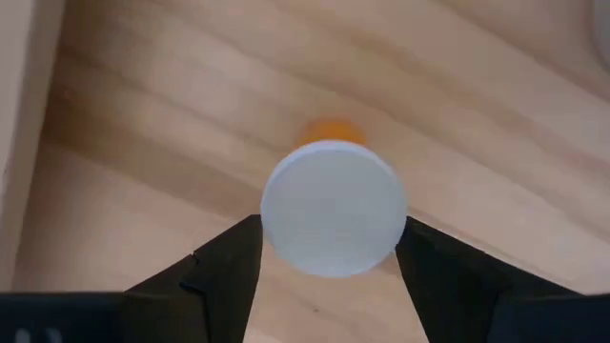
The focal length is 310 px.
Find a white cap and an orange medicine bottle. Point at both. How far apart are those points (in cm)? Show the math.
White cap: pixel (332, 206), depth: about 9.2 cm
Orange medicine bottle: pixel (330, 129), depth: about 15.4 cm
Gap in the image plane: about 3.2 cm
Depth gap = 15.4 - 9.2 = 6.2 cm
Straight-line distance = sqrt(gap in the image plane^2 + depth gap^2) = sqrt(3.2^2 + 6.2^2) = 7.0 cm
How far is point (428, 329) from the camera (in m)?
0.084
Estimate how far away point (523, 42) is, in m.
0.137
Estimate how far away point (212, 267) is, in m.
0.067
